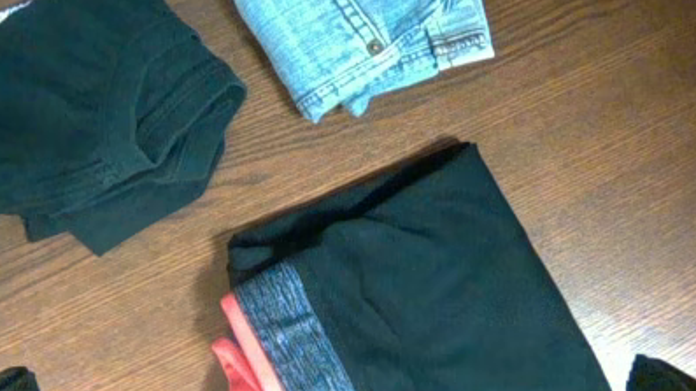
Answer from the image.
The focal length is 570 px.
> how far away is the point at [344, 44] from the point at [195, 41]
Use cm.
I get 9.4 cm.
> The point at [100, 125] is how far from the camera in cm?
The camera is 32.0 cm from the point at [100, 125].
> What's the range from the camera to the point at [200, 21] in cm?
About 37.5 cm.
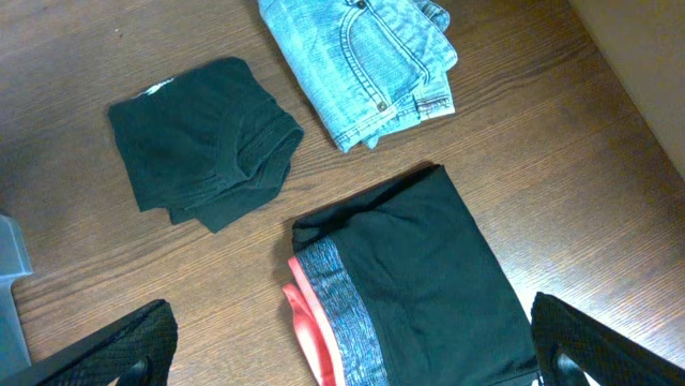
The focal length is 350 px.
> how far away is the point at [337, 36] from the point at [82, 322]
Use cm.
I get 37.6 cm.
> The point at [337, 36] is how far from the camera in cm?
The camera is 35.1 cm from the point at [337, 36].
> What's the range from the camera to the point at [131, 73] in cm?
About 38.1 cm.
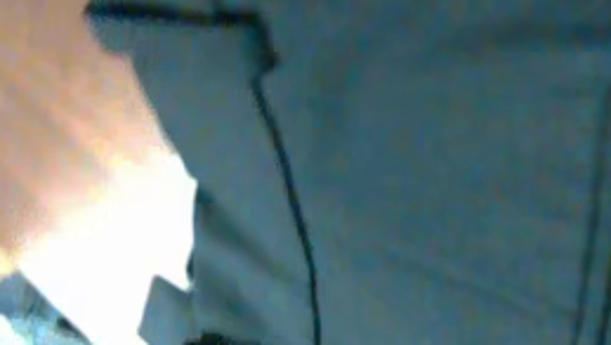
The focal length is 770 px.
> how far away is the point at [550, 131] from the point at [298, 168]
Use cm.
I get 6.8 cm.
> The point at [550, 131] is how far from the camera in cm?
The camera is 13.8 cm from the point at [550, 131].
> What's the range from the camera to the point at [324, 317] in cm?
About 21.5 cm.
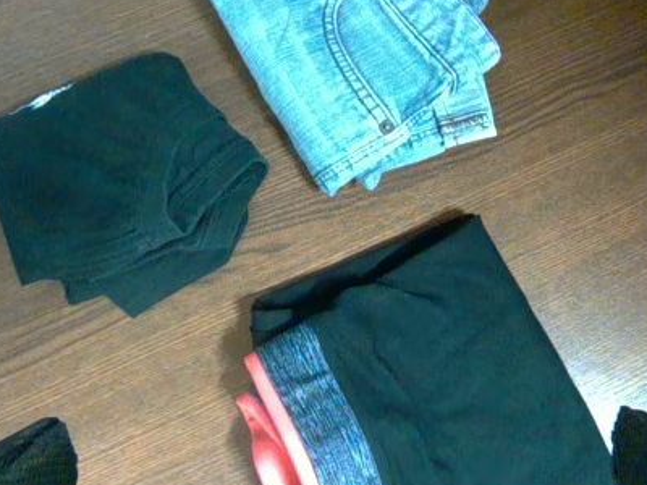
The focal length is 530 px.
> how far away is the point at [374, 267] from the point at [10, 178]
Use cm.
I get 24.5 cm.
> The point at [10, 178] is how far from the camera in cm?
The camera is 33.7 cm from the point at [10, 178].
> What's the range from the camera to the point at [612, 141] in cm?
About 39.2 cm.
